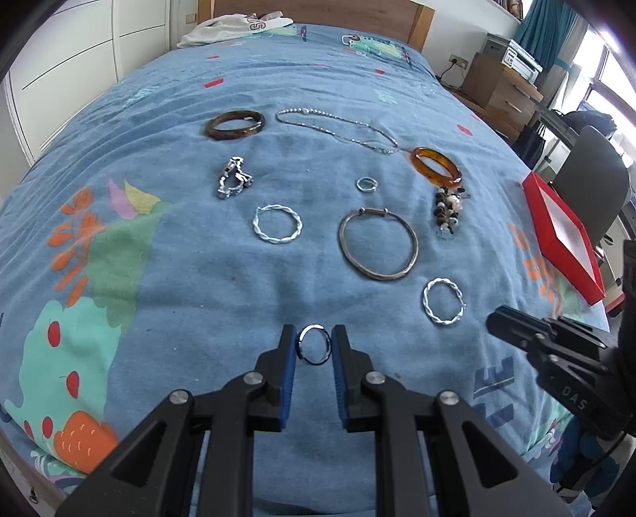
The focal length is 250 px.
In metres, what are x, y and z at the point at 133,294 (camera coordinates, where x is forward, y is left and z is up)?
(0.145, 0.135, -0.019)

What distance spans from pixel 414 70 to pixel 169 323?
1398 millimetres

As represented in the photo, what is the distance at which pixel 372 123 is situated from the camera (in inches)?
11.95

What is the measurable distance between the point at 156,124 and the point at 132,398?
32.9cm

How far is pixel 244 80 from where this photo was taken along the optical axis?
0.35 meters

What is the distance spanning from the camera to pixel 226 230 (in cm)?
18.1

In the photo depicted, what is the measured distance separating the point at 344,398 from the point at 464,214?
0.25m

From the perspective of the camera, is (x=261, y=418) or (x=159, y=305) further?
(x=159, y=305)

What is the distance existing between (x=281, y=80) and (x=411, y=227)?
389mm

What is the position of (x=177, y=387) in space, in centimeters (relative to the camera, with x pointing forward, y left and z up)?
(12.1, 8.6, -7.4)

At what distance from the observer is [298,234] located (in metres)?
0.19

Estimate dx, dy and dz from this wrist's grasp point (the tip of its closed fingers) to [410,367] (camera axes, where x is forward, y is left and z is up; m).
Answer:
(0.016, -0.064, -0.032)

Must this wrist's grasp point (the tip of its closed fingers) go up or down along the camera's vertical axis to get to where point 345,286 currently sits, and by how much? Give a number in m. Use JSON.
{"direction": "up", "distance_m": 0.021}

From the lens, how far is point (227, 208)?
0.19 m

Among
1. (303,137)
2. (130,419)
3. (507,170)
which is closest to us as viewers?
(130,419)

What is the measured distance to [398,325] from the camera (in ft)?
0.54

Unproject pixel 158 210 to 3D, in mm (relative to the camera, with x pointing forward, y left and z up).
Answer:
(180, 139, 51)

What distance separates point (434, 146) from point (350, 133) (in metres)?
0.14

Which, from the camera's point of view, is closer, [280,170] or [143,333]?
[143,333]

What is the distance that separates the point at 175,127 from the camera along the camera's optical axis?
0.24 meters

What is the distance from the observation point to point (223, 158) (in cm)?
22.1

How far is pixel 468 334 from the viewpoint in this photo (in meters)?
0.17

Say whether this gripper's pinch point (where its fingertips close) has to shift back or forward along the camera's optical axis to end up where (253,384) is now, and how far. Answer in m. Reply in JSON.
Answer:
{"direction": "back", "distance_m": 0.060}

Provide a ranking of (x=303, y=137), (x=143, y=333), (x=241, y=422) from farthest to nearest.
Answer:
(x=303, y=137) → (x=143, y=333) → (x=241, y=422)

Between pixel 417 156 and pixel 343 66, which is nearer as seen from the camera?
pixel 417 156

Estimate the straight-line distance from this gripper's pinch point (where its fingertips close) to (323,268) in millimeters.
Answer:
60

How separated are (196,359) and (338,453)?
0.10m
